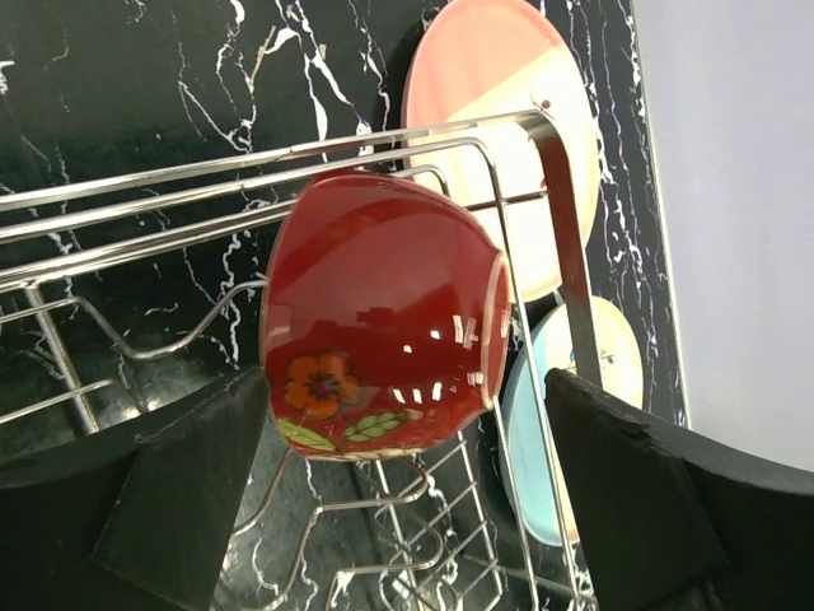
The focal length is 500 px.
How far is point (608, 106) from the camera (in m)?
0.45
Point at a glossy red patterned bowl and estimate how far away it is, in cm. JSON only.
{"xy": [386, 323], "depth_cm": 13.9}
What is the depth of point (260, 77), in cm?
23.7
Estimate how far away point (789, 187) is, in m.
0.51
